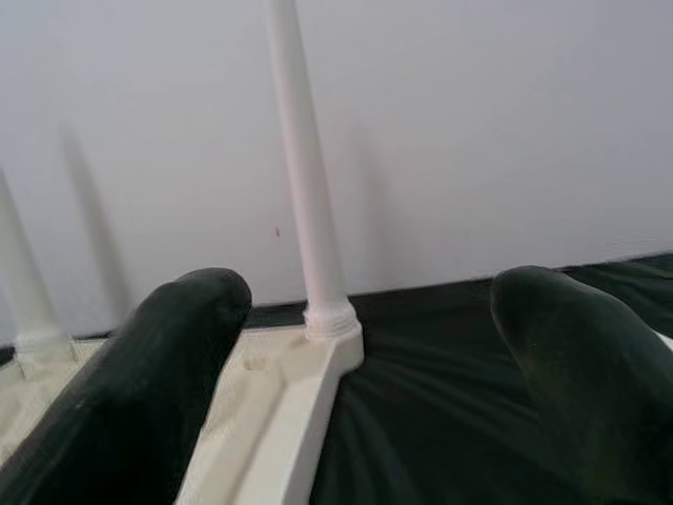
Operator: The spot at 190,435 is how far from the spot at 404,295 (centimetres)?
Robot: 50.1
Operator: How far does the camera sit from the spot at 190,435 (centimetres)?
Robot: 7.1
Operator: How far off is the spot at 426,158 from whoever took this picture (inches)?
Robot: 20.9
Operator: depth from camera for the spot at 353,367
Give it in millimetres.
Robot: 408
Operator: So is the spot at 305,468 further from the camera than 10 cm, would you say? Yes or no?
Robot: yes
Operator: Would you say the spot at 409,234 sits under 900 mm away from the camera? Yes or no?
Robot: yes
